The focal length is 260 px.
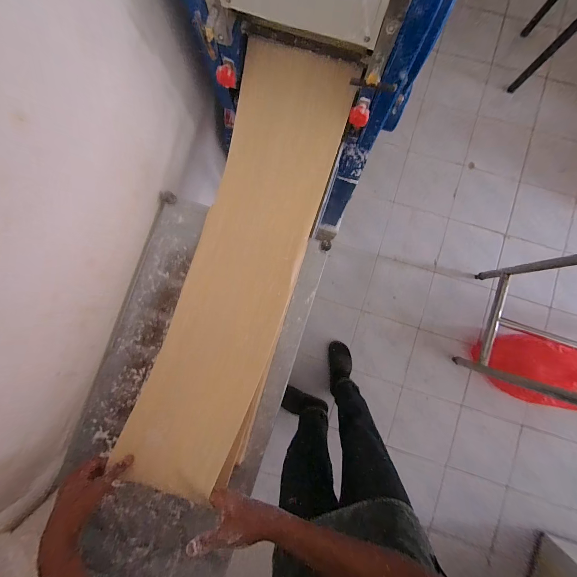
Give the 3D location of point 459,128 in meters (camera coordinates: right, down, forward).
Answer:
(0.950, -0.887, 1.425)

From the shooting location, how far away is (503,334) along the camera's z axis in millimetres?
1283

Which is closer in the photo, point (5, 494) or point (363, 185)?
point (5, 494)

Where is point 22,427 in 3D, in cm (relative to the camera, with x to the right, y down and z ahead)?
(-42.1, 22.1, 40.6)

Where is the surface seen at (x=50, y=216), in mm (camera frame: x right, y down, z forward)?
(-334, -101, 360)

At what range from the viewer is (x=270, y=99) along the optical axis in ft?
1.703

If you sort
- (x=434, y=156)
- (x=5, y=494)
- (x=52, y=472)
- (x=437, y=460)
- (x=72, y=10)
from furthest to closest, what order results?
(x=434, y=156)
(x=437, y=460)
(x=52, y=472)
(x=5, y=494)
(x=72, y=10)

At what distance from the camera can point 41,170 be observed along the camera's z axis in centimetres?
33.0

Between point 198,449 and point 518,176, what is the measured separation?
1828mm

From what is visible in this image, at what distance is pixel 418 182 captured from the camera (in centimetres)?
138.1

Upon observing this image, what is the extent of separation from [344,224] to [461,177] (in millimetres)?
702

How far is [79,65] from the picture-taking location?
0.341m

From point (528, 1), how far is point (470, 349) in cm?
184.0

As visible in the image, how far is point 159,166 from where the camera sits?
0.543 meters

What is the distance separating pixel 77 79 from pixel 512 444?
6.510 feet

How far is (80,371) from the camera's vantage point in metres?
0.486

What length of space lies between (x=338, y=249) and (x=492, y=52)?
148.4cm

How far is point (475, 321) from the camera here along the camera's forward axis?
4.254ft

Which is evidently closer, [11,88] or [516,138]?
[11,88]

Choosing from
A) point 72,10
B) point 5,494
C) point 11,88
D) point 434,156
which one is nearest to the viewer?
point 11,88

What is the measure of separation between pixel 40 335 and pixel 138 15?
51.9cm

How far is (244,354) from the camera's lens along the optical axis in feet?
1.716

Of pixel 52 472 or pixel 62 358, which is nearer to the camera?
pixel 62 358
